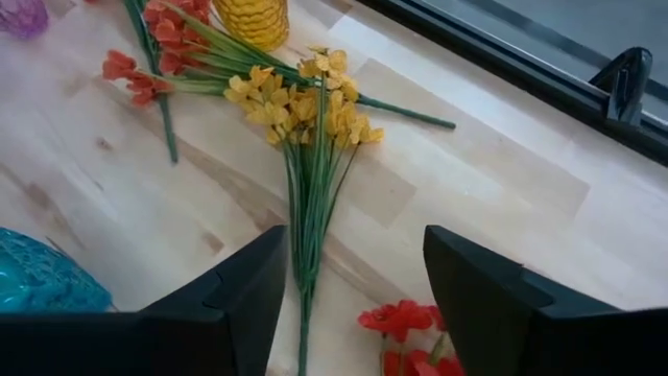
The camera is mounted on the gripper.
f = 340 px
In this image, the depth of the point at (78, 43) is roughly 0.351 metres.
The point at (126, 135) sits 0.309 metres from the camera.
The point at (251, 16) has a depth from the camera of 0.294 metres.
